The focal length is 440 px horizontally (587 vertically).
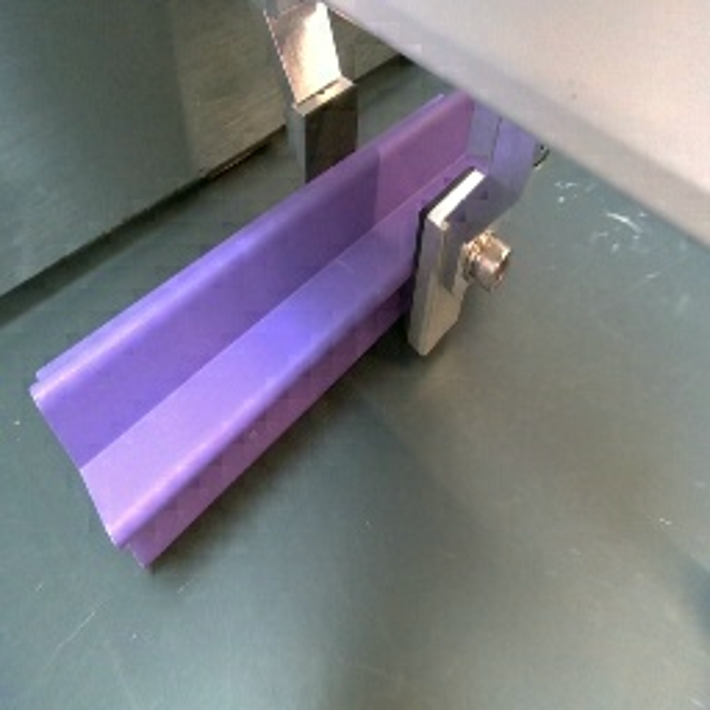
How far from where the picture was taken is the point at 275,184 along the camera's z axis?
0.188 metres

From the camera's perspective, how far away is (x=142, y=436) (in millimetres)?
108

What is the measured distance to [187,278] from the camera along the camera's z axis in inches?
4.36

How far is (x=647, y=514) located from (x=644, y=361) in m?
0.044

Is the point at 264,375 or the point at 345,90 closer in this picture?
the point at 264,375

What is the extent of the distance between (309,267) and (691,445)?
0.121 metres

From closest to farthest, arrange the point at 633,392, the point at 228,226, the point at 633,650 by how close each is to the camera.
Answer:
the point at 633,650 < the point at 633,392 < the point at 228,226

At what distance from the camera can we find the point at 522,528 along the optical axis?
115 mm

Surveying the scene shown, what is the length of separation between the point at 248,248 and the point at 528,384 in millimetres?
92

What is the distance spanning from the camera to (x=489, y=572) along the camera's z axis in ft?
0.359

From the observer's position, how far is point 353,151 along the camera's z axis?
6.18 inches

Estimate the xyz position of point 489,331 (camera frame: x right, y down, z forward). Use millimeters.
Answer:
(49, -7, 149)

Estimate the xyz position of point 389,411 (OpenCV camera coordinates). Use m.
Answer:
(0.013, 0.012, 0.133)

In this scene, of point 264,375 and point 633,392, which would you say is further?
point 633,392

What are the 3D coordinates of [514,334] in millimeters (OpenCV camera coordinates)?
(57, -6, 148)

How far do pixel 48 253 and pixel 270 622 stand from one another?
12.3 cm

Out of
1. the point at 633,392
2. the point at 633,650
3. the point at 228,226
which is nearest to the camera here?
the point at 633,650

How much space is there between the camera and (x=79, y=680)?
3.82 inches

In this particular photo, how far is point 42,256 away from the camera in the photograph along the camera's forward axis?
5.89 inches

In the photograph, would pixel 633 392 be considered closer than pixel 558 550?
No

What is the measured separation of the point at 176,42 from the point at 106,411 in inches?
4.90

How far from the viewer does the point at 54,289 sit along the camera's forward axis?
15.5 centimetres

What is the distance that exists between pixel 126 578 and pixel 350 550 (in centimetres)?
5.7
